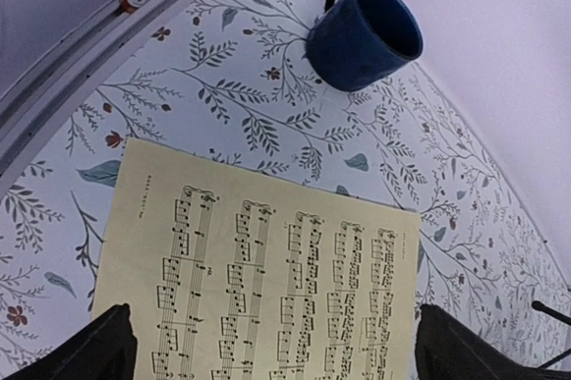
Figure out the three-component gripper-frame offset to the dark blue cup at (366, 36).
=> 7.4 centimeters to the right / 6.8 centimeters up / 21.2 centimeters forward
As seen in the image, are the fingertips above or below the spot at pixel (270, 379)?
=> above
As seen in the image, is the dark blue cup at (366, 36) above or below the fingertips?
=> above
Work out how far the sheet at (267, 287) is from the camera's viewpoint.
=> 24.1 centimeters
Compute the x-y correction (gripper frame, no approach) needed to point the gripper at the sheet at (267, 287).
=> 0.6 centimeters to the left / 10.4 centimeters down
